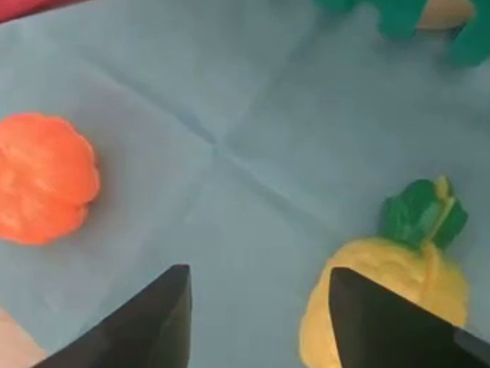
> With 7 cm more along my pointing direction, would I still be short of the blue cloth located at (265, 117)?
yes
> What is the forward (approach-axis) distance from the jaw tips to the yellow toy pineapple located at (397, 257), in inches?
1.3
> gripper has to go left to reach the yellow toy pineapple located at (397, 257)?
no
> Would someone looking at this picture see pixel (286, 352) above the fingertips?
no
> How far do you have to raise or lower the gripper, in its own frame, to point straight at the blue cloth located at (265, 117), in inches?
0.9 up
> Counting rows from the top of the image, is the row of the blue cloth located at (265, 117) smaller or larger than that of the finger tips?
smaller
